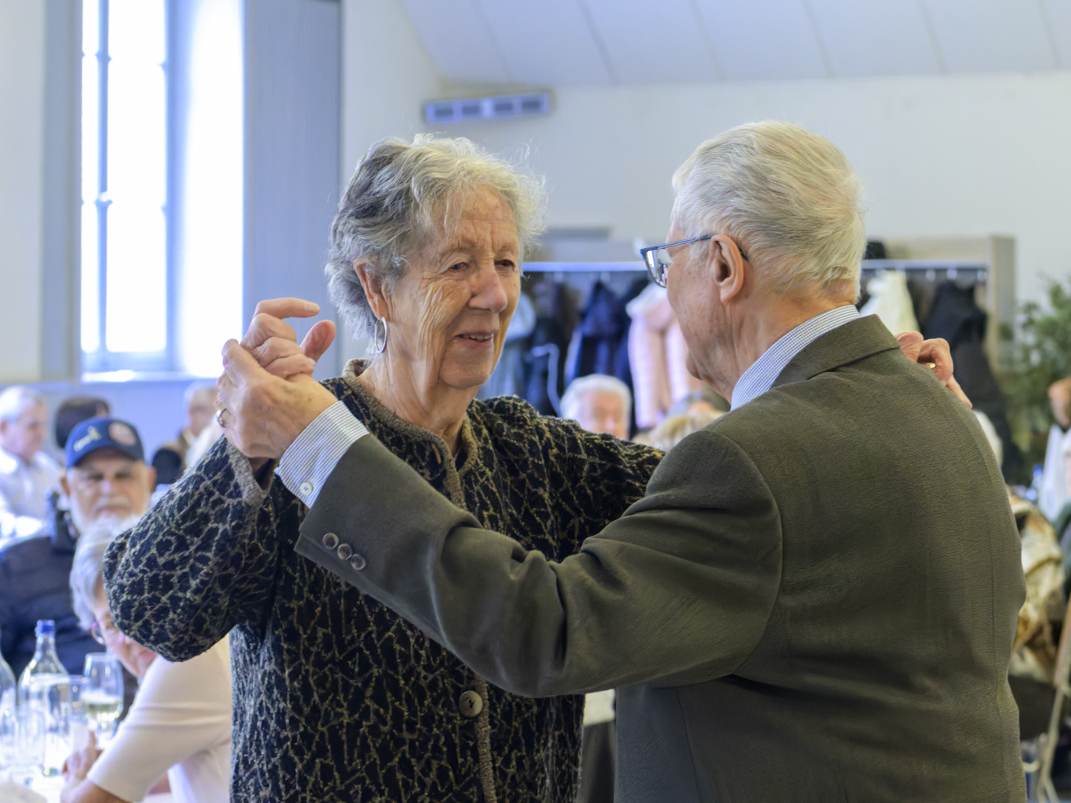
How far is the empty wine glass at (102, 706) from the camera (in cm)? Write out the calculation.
Endpoints: (104, 653), (100, 749)
Real size ≈ 19.3 cm
Size in the image = √((104 − 100)² + (749 − 653)²) = 96 px
Focal length ≈ 1590 px
Distance = focal length × real size ÷ size in the image = 1590 × 19.3 ÷ 96 = 319.7 cm
